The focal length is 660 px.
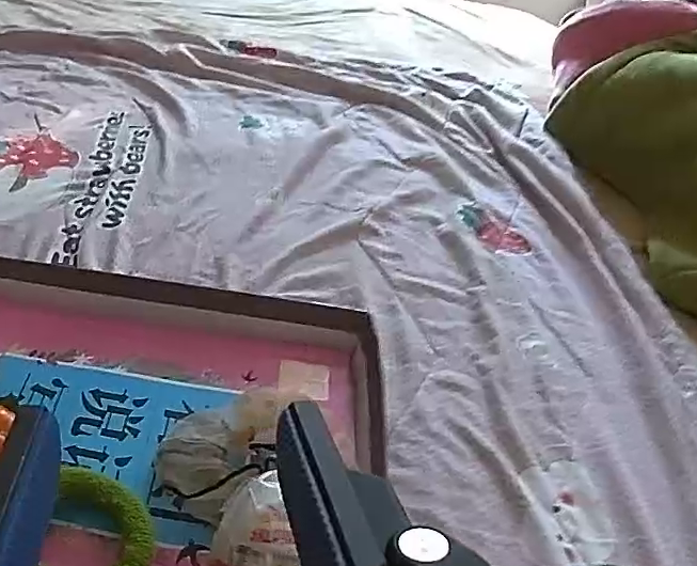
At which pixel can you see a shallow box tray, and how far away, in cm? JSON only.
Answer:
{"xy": [147, 289], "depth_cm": 42.2}

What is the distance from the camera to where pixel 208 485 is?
0.315m

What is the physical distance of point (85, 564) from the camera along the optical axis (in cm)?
28.1

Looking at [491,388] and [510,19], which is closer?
[491,388]

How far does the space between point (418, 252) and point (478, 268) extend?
0.053 meters

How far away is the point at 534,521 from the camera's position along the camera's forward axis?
35.9 cm

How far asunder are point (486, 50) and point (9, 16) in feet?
2.841

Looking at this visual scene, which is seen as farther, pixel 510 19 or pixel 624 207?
pixel 510 19

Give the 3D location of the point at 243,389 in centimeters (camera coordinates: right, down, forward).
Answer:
(-6.4, 6.6, 40.0)

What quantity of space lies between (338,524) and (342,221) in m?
0.485

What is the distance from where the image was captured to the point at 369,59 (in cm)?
97.0

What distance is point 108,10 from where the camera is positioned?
1015 mm

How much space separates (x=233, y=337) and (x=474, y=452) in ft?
0.577

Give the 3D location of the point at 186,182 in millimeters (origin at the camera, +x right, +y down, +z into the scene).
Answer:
(-145, -91, 574)

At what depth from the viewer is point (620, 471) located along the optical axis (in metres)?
0.400

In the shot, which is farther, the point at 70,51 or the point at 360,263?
the point at 70,51

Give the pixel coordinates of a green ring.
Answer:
(98, 532)

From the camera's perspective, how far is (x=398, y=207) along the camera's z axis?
1.974 feet

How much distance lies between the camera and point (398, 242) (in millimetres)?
561
